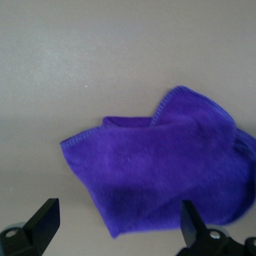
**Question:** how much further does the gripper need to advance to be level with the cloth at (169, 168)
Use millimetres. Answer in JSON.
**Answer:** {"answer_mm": 32}

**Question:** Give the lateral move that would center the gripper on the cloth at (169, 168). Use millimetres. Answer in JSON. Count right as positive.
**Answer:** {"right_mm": 43}

